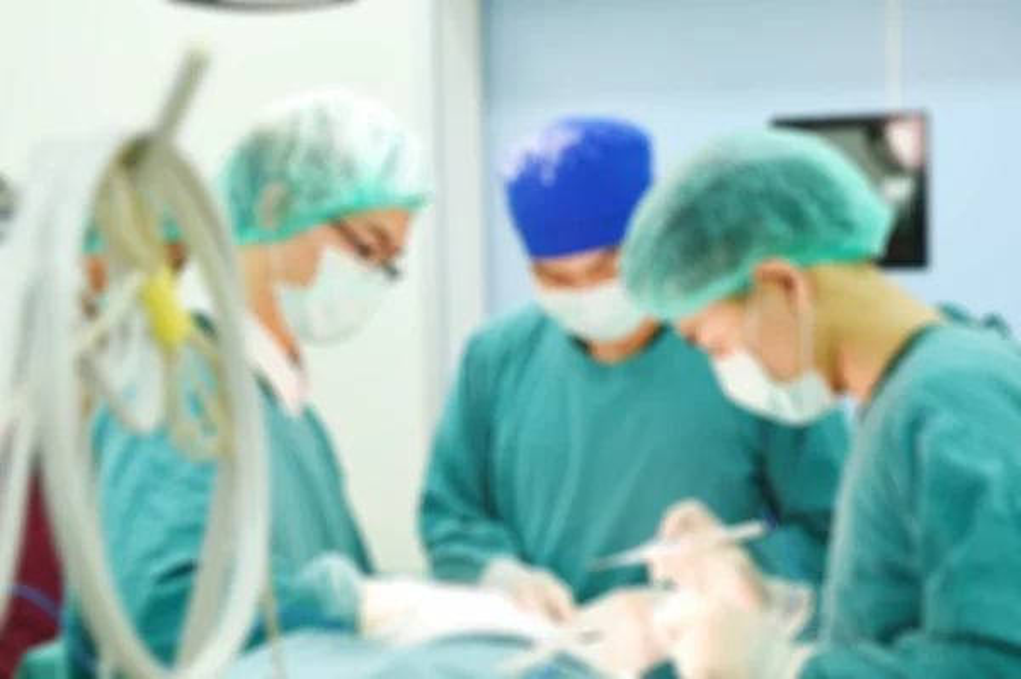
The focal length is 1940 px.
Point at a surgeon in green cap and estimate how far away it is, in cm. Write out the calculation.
Pixel: (295, 295)
Edges: (167, 662), (361, 101)
Span in the image = sqrt((361 - 167)^2 + (662 - 101)^2) = 594 px
Physical span: about 69.3 cm
Depth = focal length * physical span / span in the image = 1940 * 69.3 / 594 = 226.3 cm
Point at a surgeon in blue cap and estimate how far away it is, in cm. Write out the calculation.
Pixel: (601, 407)
Edges: (536, 135), (642, 581)
Span in the image = sqrt((642 - 536)^2 + (581 - 135)^2) = 458 px
Physical span: about 57.8 cm
Depth = focal length * physical span / span in the image = 1940 * 57.8 / 458 = 244.8 cm
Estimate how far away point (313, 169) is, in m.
2.250
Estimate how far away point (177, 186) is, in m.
1.412
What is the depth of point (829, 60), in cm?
313.7
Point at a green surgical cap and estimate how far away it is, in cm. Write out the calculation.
Pixel: (747, 218)
Edges: (621, 262), (866, 181)
Span in the image = sqrt((866 - 621)^2 + (262 - 181)^2) = 258 px
Physical span: about 27.2 cm
Depth = focal length * physical span / span in the image = 1940 * 27.2 / 258 = 204.5 cm
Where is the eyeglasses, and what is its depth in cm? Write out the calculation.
Pixel: (368, 252)
Edges: (334, 223), (399, 278)
Span in the image = sqrt((399 - 334)^2 + (278 - 223)^2) = 85 px
Physical span: about 10.1 cm
Depth = focal length * physical span / span in the image = 1940 * 10.1 / 85 = 230.5 cm
